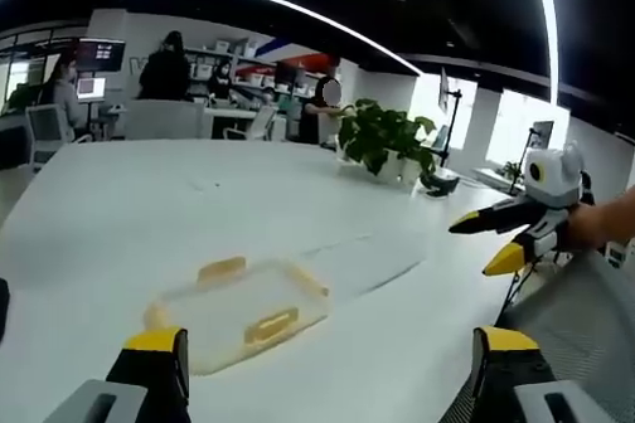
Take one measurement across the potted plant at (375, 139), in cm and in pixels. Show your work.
True size ≈ 34.4 cm
Opposite edges: (341, 128), (432, 159)
Size in the image = √((432 - 341)² + (159 - 128)²) = 96 px
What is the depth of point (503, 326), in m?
0.32
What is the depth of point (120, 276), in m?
0.23
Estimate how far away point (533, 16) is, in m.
2.11
